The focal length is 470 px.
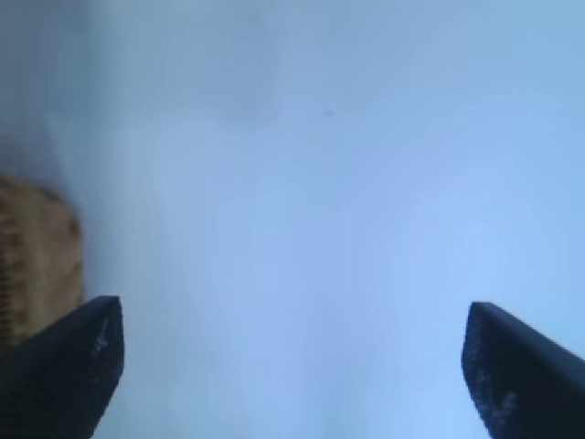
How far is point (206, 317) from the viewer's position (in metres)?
0.290

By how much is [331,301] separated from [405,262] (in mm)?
51

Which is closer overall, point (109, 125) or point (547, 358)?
point (547, 358)

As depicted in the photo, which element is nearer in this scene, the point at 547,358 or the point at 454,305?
the point at 547,358

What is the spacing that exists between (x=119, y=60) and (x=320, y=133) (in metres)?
0.119

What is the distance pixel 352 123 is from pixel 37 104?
178 millimetres

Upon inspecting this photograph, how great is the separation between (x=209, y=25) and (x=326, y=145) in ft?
0.305

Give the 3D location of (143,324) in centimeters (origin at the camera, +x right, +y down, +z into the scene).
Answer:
(-9.3, 7.1, 29.1)

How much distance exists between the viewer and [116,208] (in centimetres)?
27.7

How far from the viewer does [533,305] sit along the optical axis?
0.963 feet

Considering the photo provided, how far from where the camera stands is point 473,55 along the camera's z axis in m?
0.266

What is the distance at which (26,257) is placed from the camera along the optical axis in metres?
0.215

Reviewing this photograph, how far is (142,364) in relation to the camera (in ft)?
0.970

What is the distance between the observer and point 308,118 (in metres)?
0.270

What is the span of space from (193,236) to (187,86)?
0.087 metres

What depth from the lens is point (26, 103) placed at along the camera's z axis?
0.869 ft

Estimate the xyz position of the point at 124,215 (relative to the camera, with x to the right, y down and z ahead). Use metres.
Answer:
(-0.101, 0.004, 0.278)

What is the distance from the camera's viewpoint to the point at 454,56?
0.266 meters

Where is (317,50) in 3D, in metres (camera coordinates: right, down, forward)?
(0.012, -0.089, 0.263)

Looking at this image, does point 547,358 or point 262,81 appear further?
point 262,81

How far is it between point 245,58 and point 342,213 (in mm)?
105
